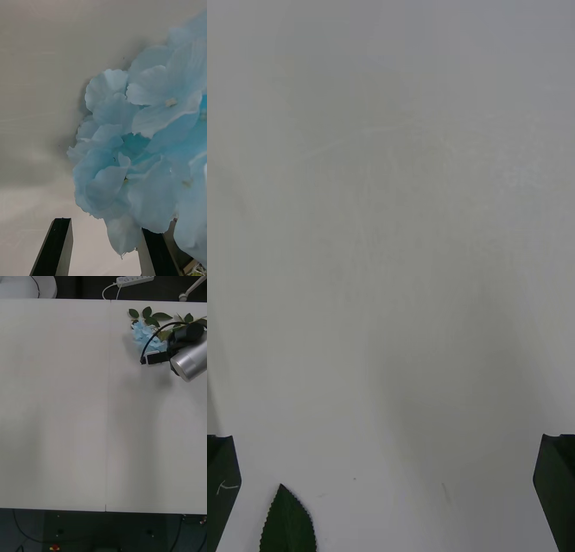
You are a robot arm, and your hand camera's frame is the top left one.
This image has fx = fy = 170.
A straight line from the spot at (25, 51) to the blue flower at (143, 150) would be 3 inches long.
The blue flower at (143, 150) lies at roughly 3 inches from the camera.
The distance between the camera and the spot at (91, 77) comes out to 4 inches.
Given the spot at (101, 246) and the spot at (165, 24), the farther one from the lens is the spot at (101, 246).
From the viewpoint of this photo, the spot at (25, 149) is 4 inches away.
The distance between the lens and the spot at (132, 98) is 3 inches.
